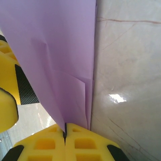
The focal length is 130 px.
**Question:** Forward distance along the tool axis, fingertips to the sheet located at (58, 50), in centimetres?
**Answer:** Around 1.5 cm to go.

